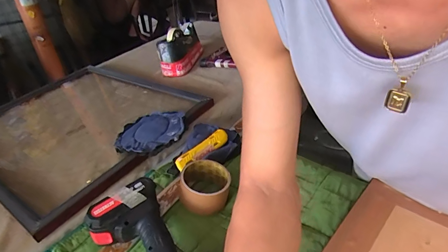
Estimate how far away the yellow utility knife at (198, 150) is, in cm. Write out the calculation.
Edge pixels: (176, 168), (226, 132)
Real span across the view: about 12.2 cm
Span in pixels = sqrt((226 - 176)^2 + (168 - 132)^2) = 62 px
Focal length: about 300 px
Distance from the camera = focal length * real span / span in pixels = 300 * 12.2 / 62 = 59.0 cm
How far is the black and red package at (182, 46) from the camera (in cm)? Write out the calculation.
Edge pixels: (171, 27), (186, 74)
Real span across the view: about 16.0 cm
Span in pixels = sqrt((186 - 171)^2 + (74 - 27)^2) = 49 px
Distance from the camera = focal length * real span / span in pixels = 300 * 16.0 / 49 = 98.0 cm
